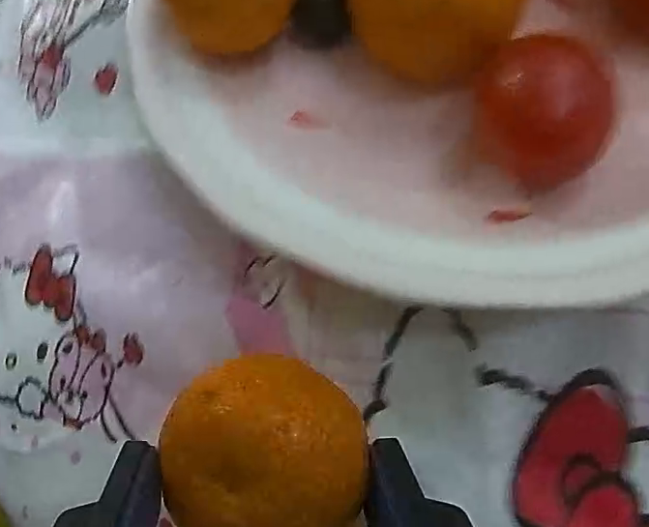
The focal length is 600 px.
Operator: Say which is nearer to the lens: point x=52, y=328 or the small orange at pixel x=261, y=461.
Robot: The nearer one is the small orange at pixel x=261, y=461.
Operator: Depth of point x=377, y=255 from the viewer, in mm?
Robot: The camera is 112 mm from point x=377, y=255.
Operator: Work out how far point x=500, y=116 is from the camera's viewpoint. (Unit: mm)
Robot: 116 mm or so.
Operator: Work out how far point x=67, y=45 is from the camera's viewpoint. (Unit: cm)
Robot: It's roughly 18.4 cm from the lens.
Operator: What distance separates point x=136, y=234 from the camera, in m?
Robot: The camera is 0.166 m from point x=136, y=234.
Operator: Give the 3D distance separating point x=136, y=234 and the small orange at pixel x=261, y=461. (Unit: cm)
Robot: It comes to 8.9 cm.
